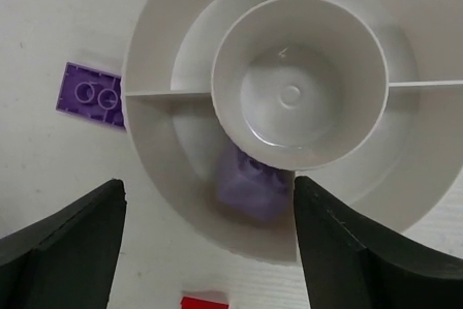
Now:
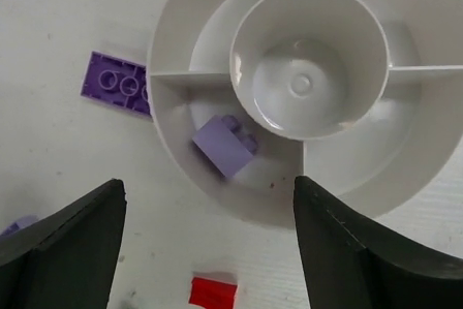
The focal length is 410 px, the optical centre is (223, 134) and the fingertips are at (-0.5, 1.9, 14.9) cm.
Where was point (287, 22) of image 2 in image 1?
[274, 31]
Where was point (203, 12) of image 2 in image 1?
[184, 20]
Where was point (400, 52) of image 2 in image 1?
[396, 59]
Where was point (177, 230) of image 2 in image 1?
[164, 249]
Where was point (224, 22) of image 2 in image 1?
[207, 29]
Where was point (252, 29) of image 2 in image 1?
[236, 42]
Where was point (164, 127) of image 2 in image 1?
[142, 148]
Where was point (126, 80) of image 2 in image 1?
[104, 92]
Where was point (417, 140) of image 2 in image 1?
[415, 153]
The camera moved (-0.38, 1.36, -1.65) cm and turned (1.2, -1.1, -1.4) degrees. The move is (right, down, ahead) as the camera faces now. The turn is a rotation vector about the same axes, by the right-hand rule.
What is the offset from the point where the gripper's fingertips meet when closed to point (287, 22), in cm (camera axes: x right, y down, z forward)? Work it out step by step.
Same point in image 1: (274, 31)
Lens distortion: small
With the camera's turn undone = (274, 31) rotated by (-1.2, 1.1, 1.4) degrees = (284, 41)
Disparity in y = 41 - 22 = 19 px
Pixels from centre = 41 - 134 = -93 px
Depth = (focal length * move down - pixels from centre * move ahead) / disparity = (410 * 1.36 - (-93) * (-1.65)) / 19 = (557.6 - 153.45) / 19 = 404.15 / 19 = 21.3 cm
Right of the camera = (x - centre x) * depth / focal length = (287 - 223) * 21.3 / 410 = 3.3 cm
Down from the camera = (y - centre y) * depth / focal length = (22 - 134) * 21.3 / 410 = -5.8 cm
From the fingertips = (right, down, depth) - fingertips = (3.3, -5.8, 21.3) - (-0.5, 1.9, 14.9) = (3.8, -7.7, 6.4) cm
Between the fingers? no
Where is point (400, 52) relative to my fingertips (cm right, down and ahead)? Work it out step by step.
Same point in image 1: (396, 59)
Lens distortion: small
With the camera's turn undone = (396, 59) rotated by (-1.2, 1.1, 1.4) degrees = (406, 72)
Disparity in y = 72 - 52 = 20 px
Pixels from centre = 72 - 134 = -62 px
Depth = (focal length * move down - pixels from centre * move ahead) / disparity = (410 * 1.36 - (-62) * (-1.65)) / 20 = (557.6 - 102.3) / 20 = 455.3 / 20 = 22.8 cm
Right of the camera = (x - centre x) * depth / focal length = (400 - 223) * 22.8 / 410 = 9.8 cm
Down from the camera = (y - centre y) * depth / focal length = (52 - 134) * 22.8 / 410 = -4.6 cm
From the fingertips = (right, down, depth) - fingertips = (9.8, -4.6, 22.8) - (-0.5, 1.9, 14.9) = (10.3, -6.5, 7.9) cm
Between the fingers? no
